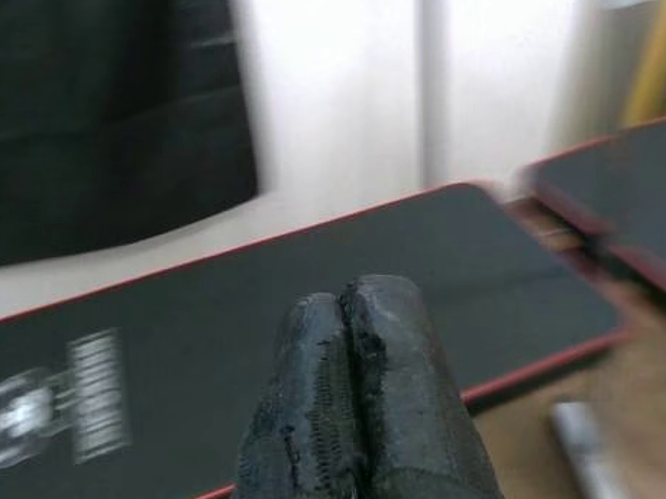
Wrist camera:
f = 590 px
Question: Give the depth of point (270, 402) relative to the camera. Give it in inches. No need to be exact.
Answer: 3 inches

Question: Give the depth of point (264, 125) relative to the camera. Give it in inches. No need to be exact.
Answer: 38 inches

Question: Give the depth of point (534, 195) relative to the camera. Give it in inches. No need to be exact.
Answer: 30 inches

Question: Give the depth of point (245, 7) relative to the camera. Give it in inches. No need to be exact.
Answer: 33 inches

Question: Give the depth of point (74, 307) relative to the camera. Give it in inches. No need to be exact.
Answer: 26 inches

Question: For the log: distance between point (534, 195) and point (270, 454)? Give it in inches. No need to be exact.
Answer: 30 inches

